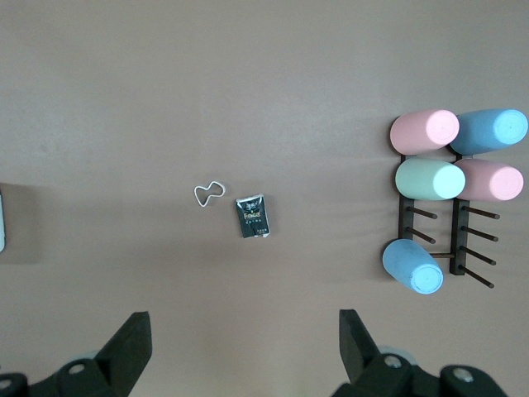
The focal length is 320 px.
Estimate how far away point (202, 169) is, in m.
0.611
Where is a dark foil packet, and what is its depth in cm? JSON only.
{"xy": [252, 216], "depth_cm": 59.5}
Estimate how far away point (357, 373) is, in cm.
11.8
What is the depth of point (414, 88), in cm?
58.6
